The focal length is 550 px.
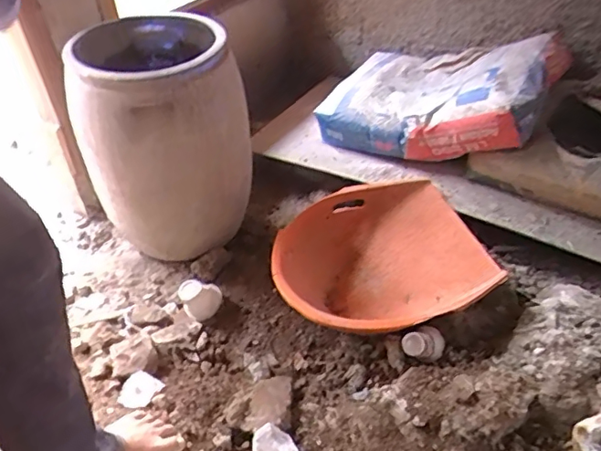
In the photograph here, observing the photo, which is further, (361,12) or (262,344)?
(361,12)

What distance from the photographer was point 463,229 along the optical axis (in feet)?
3.647

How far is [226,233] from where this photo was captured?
4.149ft

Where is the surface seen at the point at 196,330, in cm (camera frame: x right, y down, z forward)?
(-22.4, 22.6, 117.8)

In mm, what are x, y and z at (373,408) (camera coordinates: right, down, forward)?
(126, 319, 950)

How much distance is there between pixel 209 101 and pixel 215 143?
0.279 feet

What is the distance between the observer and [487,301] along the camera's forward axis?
1094mm

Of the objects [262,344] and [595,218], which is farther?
[262,344]

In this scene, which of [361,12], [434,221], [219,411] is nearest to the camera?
[219,411]

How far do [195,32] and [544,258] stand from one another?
0.866 m

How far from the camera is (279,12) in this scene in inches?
62.84

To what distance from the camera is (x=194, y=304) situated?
1.201m

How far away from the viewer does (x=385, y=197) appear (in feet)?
4.103

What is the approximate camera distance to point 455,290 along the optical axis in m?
1.029

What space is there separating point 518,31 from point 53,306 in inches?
44.20

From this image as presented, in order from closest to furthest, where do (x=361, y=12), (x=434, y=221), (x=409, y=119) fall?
(x=434, y=221)
(x=409, y=119)
(x=361, y=12)

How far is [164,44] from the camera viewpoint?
1.217 metres

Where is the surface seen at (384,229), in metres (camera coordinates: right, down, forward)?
(0.190, 0.009, 1.226)

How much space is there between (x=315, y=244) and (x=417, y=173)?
29.5 centimetres

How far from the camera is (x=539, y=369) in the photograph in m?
0.904

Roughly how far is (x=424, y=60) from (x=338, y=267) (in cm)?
62.4

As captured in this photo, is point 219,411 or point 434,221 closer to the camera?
point 219,411

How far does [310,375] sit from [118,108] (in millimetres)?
638
